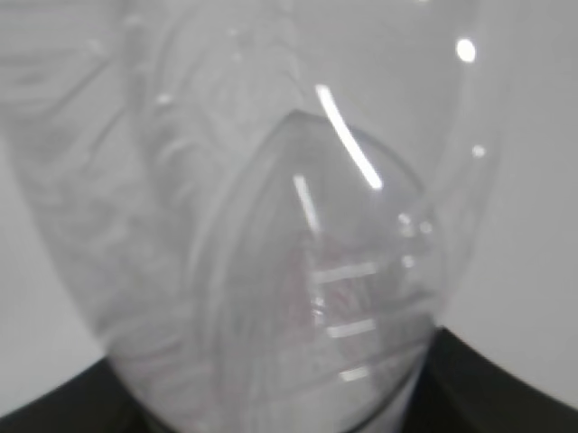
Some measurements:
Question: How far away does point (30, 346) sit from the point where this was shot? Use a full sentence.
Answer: The camera depth at point (30, 346) is 0.305 metres.

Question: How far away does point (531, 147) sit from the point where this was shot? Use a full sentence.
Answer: The camera depth at point (531, 147) is 0.344 metres.

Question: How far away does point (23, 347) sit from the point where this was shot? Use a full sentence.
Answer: The camera depth at point (23, 347) is 0.300 metres.

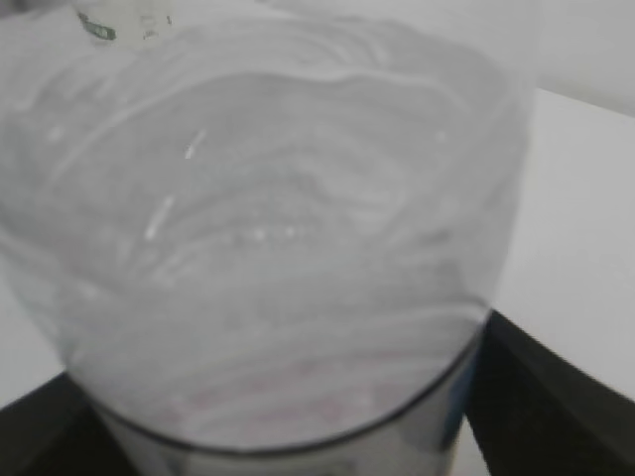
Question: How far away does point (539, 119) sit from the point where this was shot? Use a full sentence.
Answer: The camera depth at point (539, 119) is 0.343 metres.

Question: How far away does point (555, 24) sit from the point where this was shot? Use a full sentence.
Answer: The camera depth at point (555, 24) is 0.372 metres.

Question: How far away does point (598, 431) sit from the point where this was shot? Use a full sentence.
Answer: The camera depth at point (598, 431) is 0.066 metres.

